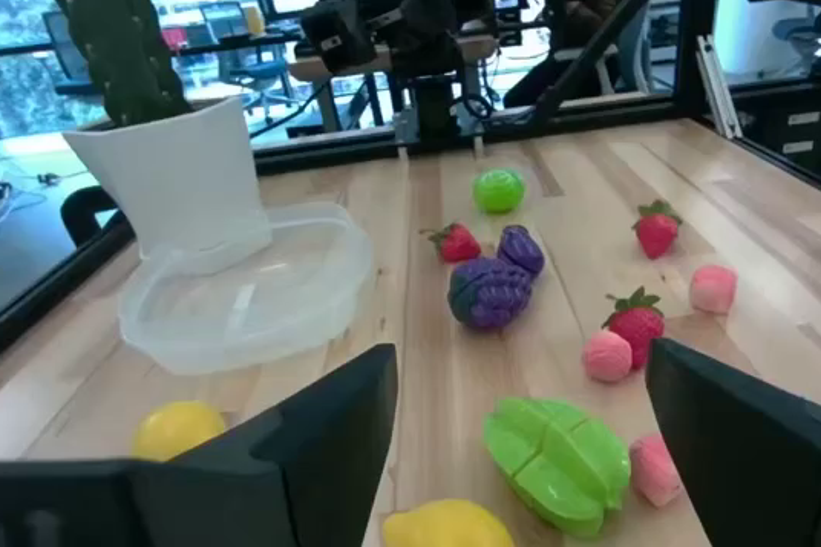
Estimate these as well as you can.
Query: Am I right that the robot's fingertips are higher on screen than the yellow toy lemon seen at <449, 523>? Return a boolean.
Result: True.
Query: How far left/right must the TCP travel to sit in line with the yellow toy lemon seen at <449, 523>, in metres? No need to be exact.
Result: Approximately 0.02 metres left.
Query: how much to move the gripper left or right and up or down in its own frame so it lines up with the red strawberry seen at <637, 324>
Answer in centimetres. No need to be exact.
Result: It's 9 centimetres right and 7 centimetres down.
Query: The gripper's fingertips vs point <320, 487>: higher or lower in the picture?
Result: The gripper's fingertips are higher in the picture.
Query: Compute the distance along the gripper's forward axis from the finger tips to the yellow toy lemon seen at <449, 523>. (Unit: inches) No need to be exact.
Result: I'd say 2 inches.
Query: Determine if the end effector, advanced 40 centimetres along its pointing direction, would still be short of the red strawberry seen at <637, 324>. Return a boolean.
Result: false
